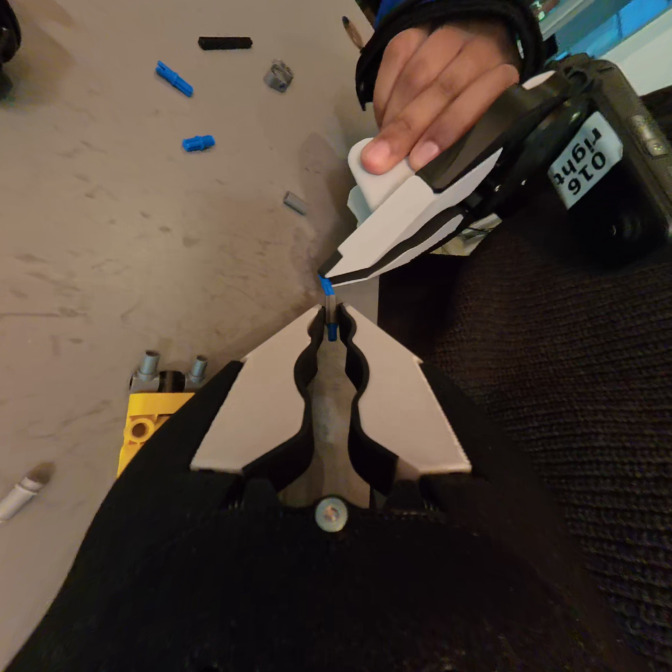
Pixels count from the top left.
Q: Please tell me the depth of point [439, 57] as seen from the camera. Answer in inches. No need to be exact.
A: Depth: 6 in.
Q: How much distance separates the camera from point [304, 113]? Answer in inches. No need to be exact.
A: Looks like 8 in.
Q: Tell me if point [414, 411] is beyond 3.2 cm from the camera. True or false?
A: true
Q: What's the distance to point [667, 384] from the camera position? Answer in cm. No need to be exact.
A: 13 cm or so.
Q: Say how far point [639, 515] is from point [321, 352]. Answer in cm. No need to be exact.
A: I'd say 16 cm.
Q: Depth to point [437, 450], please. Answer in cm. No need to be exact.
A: The depth is 7 cm.
